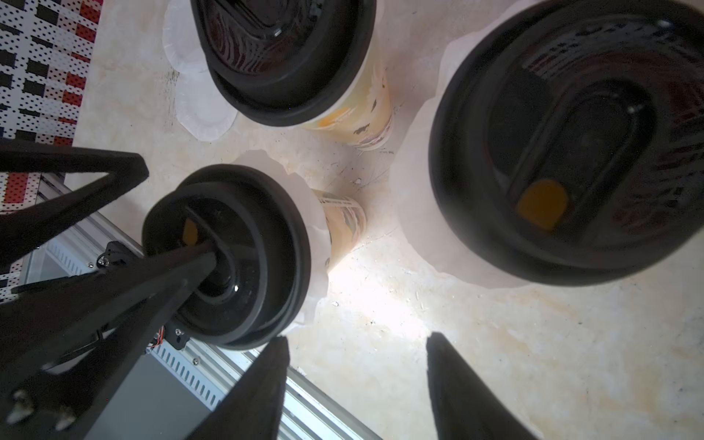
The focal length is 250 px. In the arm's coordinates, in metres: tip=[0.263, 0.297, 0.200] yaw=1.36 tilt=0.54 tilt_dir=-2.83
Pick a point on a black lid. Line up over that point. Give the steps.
Black lid: at (284, 51)
Where the gripper would land: (405, 264)
Offset right in the image: about -0.031 m
Offset up in the image: about 0.114 m
Image right, in the arm's axes = (cos(yaw), sin(yaw)) = (cos(1.36), sin(1.36)) = (0.209, 0.978)
Image up, in the arm's axes = (-sin(yaw), cos(yaw)) = (-0.978, 0.209)
Move = offset right * image right + offset up * image up = -0.031 * (0.209, 0.978) + 0.114 * (-0.978, 0.209) = (-0.118, -0.006) m
New position = tip + move = (0.263, 0.297) + (-0.118, -0.006) = (0.145, 0.291) m
Distance to move = sqrt((-0.118)^2 + (-0.006)^2) = 0.118 m
Lined up already (within 0.02 m)? 0.118 >= 0.02, so no
